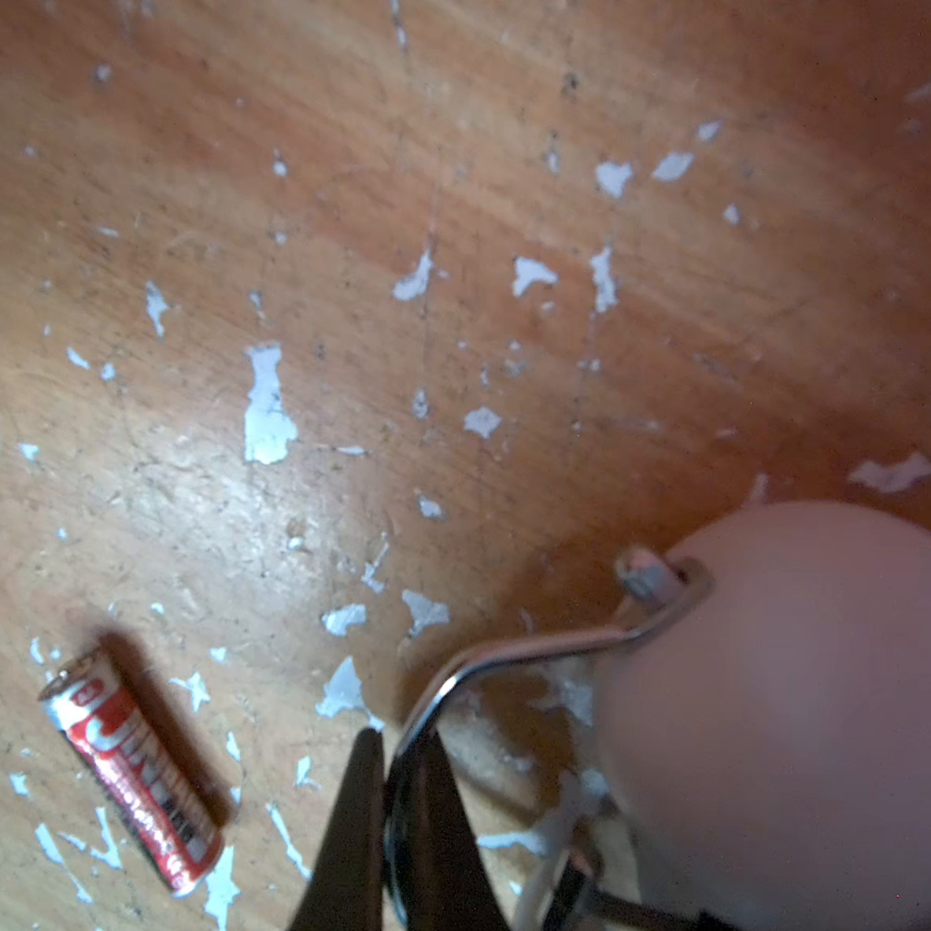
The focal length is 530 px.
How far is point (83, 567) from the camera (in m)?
0.106
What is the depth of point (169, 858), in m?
0.105
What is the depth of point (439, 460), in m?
0.092
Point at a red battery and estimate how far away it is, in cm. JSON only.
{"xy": [87, 700], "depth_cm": 10.0}
